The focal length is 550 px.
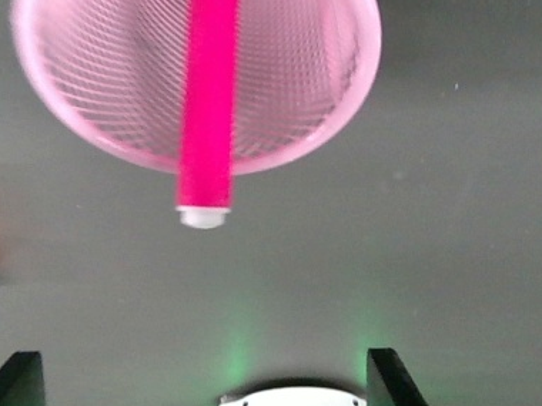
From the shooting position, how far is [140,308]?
46.6 cm

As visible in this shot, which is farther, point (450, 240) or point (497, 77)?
point (450, 240)

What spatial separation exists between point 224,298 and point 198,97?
1.047 feet

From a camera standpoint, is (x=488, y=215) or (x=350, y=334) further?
(x=350, y=334)

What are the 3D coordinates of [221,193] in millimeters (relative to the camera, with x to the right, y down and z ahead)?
(-14, -3, 154)

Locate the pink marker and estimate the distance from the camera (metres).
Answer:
(207, 64), 0.152 metres

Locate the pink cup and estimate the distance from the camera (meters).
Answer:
(117,59), 0.178 meters

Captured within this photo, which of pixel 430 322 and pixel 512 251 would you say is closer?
pixel 512 251

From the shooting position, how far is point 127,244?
15.14 inches

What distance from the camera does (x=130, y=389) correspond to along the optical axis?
0.631 metres

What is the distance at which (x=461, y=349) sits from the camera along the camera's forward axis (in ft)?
1.772

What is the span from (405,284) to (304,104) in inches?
11.74

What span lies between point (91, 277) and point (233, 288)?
11.0 cm

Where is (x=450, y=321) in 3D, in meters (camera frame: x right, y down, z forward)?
(0.154, 0.102, 0.490)

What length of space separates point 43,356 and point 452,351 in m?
0.404

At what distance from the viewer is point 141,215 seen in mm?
358

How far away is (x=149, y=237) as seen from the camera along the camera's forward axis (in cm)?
37.8

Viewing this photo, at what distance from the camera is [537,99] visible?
281 millimetres

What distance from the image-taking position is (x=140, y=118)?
17.4cm
